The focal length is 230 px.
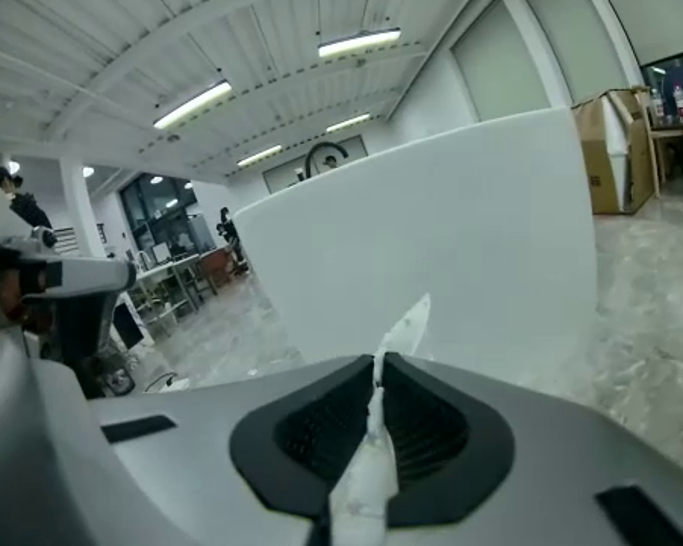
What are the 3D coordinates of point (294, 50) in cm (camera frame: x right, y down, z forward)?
(-82.2, -310.9, 239.5)

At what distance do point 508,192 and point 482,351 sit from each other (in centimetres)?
31.6

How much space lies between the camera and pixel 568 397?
32.2cm

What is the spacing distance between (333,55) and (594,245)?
4237mm

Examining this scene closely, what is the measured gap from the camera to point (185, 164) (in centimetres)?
451.7

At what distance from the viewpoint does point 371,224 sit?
328 millimetres

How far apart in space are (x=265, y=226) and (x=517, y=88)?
12.545ft

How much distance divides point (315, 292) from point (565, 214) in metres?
0.533

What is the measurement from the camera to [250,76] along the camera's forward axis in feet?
8.737

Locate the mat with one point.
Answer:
(402, 321)

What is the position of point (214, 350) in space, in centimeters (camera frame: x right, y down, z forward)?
(-94.5, 57.8, 161.9)

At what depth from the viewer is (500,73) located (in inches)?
79.58

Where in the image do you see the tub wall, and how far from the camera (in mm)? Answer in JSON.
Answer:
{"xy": [430, 224], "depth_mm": 330}

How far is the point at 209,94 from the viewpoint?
231.4cm

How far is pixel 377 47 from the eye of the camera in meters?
2.737

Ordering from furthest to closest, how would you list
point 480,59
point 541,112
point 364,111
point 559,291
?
point 364,111, point 480,59, point 559,291, point 541,112

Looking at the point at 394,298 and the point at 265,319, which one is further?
the point at 265,319

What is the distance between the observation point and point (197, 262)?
12.877 feet

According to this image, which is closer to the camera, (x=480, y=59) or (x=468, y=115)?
(x=480, y=59)
